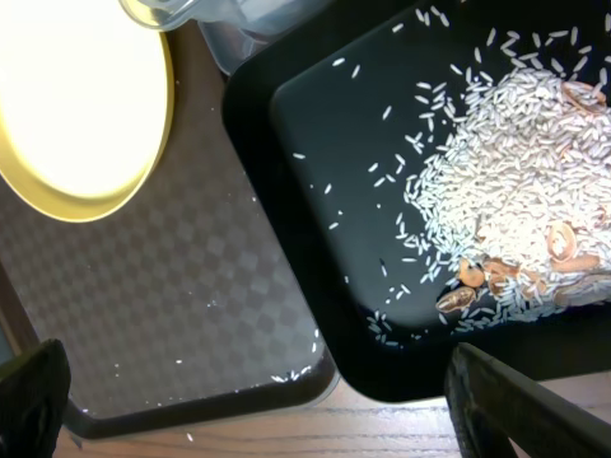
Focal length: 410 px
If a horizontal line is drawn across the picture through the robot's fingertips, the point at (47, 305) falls above it.
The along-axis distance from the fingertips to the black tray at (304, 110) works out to 16.8 cm.
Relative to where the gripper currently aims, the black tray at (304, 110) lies 2.9 cm right and 3.5 cm up.
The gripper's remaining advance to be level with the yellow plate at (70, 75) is 24.1 cm.
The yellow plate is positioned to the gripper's left.
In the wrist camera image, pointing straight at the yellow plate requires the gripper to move up.
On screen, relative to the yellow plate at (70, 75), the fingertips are lower.
